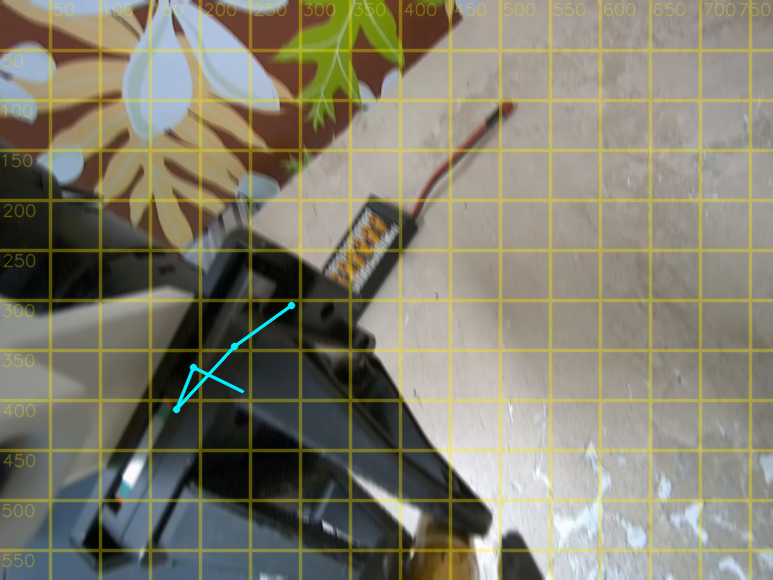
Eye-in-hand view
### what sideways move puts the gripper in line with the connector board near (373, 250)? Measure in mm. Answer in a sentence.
The TCP must translate sideways to align with the connector board near (373, 250), by 79 mm left.

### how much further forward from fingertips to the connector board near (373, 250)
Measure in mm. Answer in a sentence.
To be level with the connector board near (373, 250), the gripper must still advance 338 mm.

